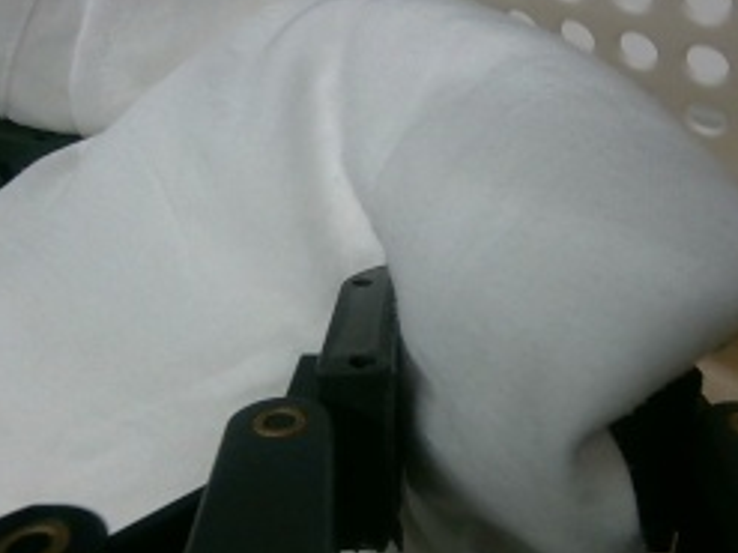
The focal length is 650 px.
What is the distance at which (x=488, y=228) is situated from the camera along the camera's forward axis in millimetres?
78

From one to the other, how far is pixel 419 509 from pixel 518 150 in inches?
1.86

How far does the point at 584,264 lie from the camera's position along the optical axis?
0.070m

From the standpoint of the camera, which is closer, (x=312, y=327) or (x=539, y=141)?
(x=539, y=141)

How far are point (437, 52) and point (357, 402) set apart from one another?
51mm

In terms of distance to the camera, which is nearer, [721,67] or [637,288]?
[637,288]

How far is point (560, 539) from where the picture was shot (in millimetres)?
72

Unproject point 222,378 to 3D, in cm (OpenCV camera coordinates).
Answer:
(-2.4, 1.7, 11.1)

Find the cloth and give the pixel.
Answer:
(530, 306)

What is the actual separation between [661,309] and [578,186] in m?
0.017

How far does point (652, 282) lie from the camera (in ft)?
0.216

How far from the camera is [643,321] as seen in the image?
2.59 inches

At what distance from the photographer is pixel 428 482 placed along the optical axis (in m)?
0.082

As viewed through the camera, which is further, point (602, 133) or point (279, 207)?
point (279, 207)

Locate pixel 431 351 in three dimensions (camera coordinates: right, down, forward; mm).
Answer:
(8, 9, 82)

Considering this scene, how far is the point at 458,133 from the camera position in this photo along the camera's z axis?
8.5 centimetres

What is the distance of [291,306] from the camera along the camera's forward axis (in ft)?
0.354

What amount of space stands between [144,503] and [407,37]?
0.274 feet
